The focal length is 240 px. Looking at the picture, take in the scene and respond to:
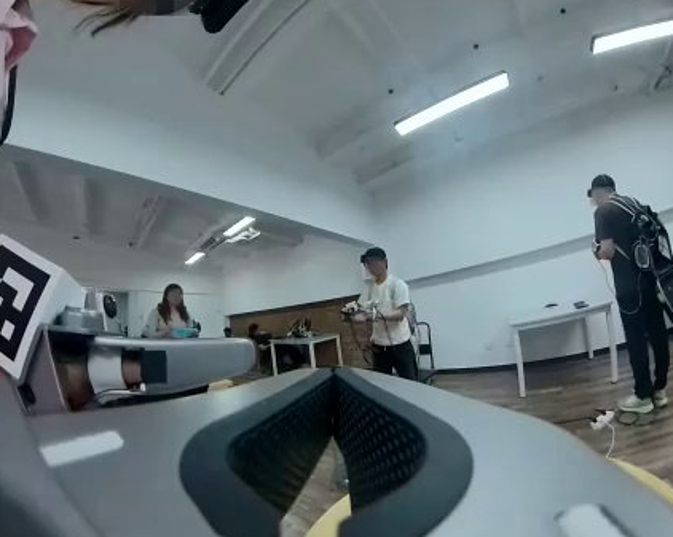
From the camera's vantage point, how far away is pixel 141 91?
1.279 m

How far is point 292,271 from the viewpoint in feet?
16.329

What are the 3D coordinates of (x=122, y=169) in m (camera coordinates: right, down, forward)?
(-1.414, -0.631, 1.195)

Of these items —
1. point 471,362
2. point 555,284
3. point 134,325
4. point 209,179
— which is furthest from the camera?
point 134,325

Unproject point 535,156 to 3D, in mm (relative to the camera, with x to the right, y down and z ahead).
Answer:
(2494, -1369, 2323)

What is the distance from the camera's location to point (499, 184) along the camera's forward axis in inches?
103.28

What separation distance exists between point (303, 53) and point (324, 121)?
0.897m

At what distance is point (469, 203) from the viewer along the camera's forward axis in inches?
113.34

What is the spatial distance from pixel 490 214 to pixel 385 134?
5.527ft

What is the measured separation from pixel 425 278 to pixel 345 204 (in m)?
1.511

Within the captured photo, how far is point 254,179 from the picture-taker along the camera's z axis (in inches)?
81.11

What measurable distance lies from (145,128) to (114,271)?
540.0 cm

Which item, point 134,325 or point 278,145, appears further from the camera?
point 134,325

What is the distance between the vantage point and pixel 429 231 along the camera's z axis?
126.78 inches

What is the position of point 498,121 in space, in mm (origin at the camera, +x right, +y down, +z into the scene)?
(1994, -1780, 2322)

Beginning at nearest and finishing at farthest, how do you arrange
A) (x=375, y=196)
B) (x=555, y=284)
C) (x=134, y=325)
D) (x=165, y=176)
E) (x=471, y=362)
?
(x=165, y=176) < (x=555, y=284) < (x=471, y=362) < (x=375, y=196) < (x=134, y=325)

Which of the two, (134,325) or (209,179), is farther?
(134,325)

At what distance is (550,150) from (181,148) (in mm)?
3957

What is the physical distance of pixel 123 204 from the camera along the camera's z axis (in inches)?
136.33

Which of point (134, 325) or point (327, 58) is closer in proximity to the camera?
point (327, 58)

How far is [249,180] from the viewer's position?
6.621 feet

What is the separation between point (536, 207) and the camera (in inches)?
92.63

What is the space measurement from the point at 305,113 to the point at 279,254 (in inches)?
131.20
